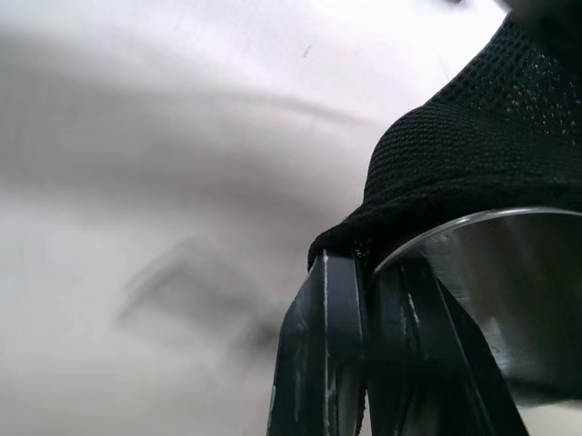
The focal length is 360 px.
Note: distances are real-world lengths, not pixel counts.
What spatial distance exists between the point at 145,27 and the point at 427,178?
197mm

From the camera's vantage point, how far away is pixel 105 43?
186 mm

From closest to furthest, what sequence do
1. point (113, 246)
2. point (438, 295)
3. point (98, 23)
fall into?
point (438, 295)
point (113, 246)
point (98, 23)

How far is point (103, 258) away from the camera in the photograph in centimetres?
12.5

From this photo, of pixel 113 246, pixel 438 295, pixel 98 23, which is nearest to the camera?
pixel 438 295

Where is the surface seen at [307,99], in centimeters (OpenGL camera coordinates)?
(1.3, 7.7, -23.5)

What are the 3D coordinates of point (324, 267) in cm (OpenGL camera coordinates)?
(0.7, -1.0, -7.1)

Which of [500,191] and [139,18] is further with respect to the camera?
[139,18]

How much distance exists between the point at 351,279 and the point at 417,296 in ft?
0.04

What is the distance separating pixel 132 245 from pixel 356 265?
0.305 feet

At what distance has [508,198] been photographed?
0.07 metres

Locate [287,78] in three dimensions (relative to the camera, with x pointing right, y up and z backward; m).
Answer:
(0.000, 0.092, -0.239)

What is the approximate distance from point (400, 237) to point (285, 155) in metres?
0.13

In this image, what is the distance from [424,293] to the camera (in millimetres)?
68

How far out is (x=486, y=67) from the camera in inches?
4.21

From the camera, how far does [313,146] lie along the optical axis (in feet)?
0.69

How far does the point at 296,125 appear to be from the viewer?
216 mm

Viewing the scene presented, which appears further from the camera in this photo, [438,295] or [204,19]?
[204,19]

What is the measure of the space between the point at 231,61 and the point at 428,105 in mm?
150

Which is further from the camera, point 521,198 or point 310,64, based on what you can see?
point 310,64

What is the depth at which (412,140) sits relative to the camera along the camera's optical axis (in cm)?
9.2

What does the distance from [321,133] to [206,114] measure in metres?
0.07

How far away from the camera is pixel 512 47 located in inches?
4.15
